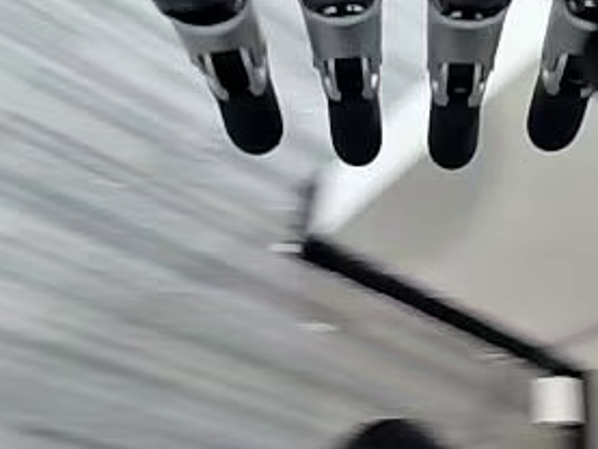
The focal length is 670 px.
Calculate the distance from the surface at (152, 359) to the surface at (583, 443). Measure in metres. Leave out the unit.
0.704
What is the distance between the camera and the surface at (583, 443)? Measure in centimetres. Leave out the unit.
102.7
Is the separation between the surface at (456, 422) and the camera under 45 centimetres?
Nope.
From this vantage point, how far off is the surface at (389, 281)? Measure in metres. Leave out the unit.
0.960
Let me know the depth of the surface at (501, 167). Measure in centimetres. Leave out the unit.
78.3
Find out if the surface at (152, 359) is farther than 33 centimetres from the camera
Yep.
